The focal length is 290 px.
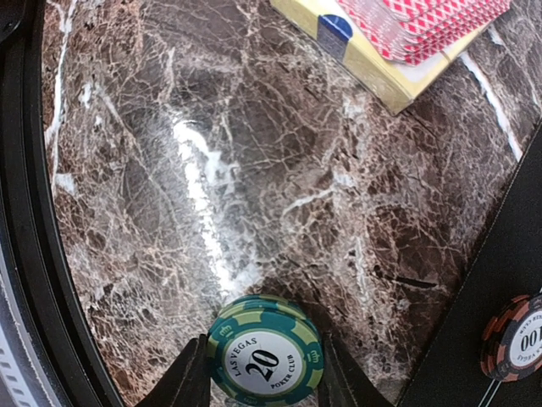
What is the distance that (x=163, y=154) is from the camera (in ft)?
0.346

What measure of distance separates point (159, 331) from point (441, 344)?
0.376 ft

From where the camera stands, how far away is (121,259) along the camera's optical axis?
10.9cm

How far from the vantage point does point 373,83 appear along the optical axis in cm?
8.6

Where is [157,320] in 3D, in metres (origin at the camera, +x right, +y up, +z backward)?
(-0.044, -0.048, -0.108)

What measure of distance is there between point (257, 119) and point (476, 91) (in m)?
0.089

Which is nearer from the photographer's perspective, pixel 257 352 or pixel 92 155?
pixel 257 352

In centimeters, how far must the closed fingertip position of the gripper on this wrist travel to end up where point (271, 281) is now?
2.6

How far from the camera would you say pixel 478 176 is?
0.089 metres

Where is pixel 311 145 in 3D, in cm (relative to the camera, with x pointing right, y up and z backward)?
(1.7, 2.0, -9.8)

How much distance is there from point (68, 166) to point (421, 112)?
0.492ft

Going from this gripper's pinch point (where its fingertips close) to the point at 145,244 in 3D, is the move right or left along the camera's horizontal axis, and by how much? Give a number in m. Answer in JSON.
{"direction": "left", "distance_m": 0.047}

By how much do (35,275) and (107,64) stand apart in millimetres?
113

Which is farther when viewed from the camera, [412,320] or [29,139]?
[29,139]

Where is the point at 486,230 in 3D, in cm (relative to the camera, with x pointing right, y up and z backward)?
(8.6, -1.0, -8.9)

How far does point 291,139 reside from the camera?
3.88 inches

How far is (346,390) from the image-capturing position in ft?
0.198

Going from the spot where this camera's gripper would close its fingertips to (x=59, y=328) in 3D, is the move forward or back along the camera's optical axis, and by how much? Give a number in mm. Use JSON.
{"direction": "forward", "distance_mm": 23}

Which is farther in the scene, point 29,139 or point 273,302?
point 29,139

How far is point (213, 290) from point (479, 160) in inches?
4.45

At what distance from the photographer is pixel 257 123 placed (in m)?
0.100

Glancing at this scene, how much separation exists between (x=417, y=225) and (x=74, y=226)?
142 mm

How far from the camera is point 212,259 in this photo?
10.4 cm

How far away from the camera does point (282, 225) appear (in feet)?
0.328

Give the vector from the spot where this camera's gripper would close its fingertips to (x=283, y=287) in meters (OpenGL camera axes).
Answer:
(0.007, 0.022, -0.007)
